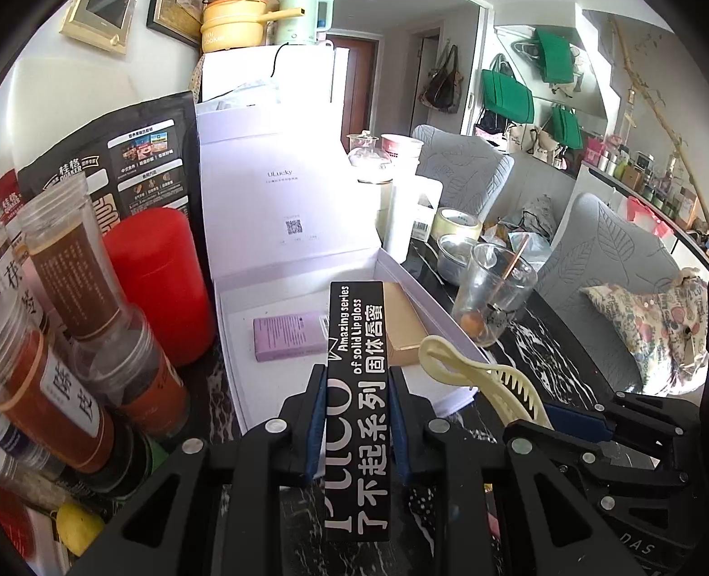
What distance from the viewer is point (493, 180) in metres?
0.568

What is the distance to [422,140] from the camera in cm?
82.2

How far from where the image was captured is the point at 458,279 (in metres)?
0.402

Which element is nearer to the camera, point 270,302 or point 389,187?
point 270,302

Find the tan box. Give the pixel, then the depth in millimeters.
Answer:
(401, 330), 282 millimeters

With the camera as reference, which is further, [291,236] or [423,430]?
[291,236]

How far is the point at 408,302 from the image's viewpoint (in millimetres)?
318

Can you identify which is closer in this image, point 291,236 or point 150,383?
point 150,383

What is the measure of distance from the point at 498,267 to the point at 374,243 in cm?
16.8

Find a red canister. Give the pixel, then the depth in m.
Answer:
(161, 285), 0.196 m

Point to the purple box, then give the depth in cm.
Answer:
(288, 337), 28.7 cm

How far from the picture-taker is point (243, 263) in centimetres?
30.5

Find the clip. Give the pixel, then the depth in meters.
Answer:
[487,380], 0.123 meters

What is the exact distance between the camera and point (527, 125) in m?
1.670

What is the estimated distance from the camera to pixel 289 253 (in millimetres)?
327

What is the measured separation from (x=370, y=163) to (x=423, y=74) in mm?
2845

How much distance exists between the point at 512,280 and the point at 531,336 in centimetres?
10.6

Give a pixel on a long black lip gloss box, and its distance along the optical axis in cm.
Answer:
(356,357), 11.3 cm

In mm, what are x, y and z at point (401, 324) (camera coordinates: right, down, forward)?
(49, 38, 288)

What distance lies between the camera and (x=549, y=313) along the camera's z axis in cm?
39.5

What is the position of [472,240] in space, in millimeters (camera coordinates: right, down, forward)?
(201, -82, 440)

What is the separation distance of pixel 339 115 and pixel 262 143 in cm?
13.3

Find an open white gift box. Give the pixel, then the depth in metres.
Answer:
[247,393], 0.245 metres
